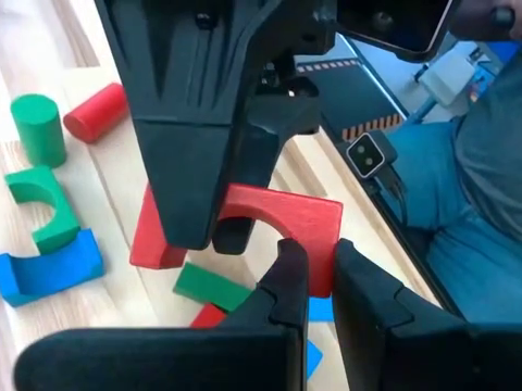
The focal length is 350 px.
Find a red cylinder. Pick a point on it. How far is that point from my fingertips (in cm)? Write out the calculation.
Where the fingertips would meet: at (316, 260), depth: about 11.0 cm
Red cylinder: at (96, 112), depth: about 31.6 cm
Forward = object depth - fingertip depth = 31.6 - 11.0 = 20.6 cm
Right of the fingertips: about -17.9 cm
Down from the fingertips: about -9.7 cm
Straight-line distance = sqrt(forward^2 + right^2 + down^2) = sqrt(20.6^2 + (-17.9)^2 + (-9.7)^2) = 29.0 cm
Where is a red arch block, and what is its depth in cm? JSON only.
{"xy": [286, 222], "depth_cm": 10.9}
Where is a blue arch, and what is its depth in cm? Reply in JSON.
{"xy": [47, 266], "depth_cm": 25.4}
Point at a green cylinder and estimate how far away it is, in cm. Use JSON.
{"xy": [36, 128], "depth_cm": 25.6}
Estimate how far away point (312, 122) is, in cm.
16.9
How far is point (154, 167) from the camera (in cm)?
9.9
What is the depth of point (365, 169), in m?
0.424
